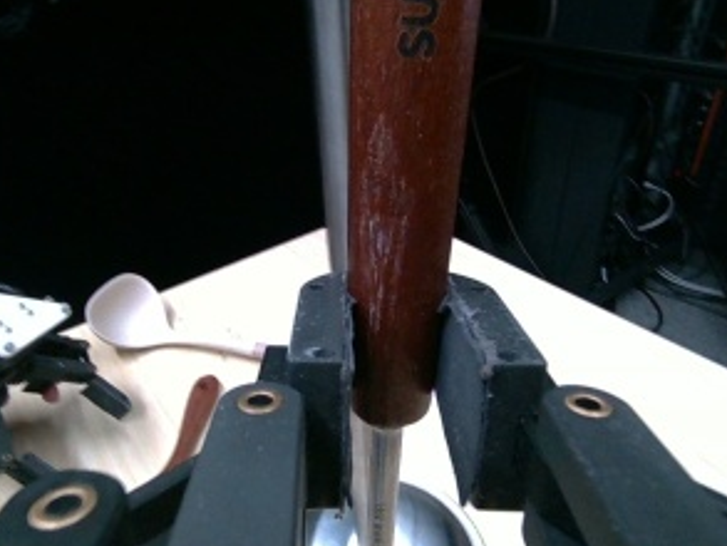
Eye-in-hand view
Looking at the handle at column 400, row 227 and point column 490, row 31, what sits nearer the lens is the handle at column 400, row 227.
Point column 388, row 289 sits 8.7cm from the camera.
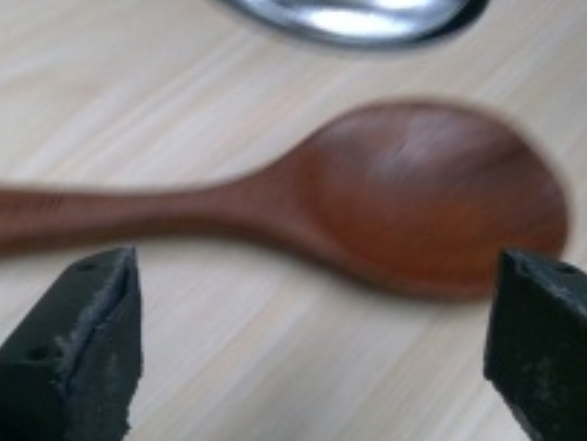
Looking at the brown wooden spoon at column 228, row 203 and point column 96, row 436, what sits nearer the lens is point column 96, row 436.
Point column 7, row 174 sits 18.7cm from the camera.
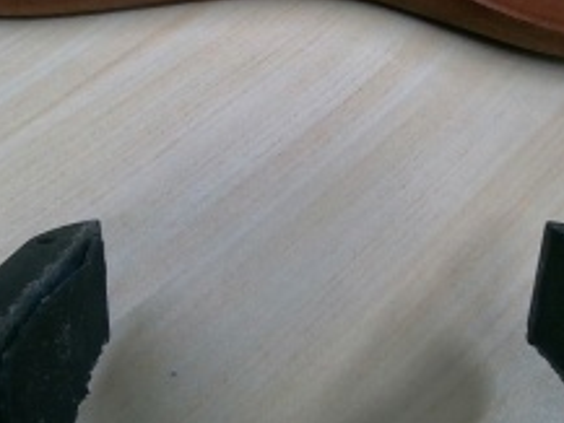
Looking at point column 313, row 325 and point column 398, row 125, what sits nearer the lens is point column 313, row 325.
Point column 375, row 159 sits 13.2cm from the camera.
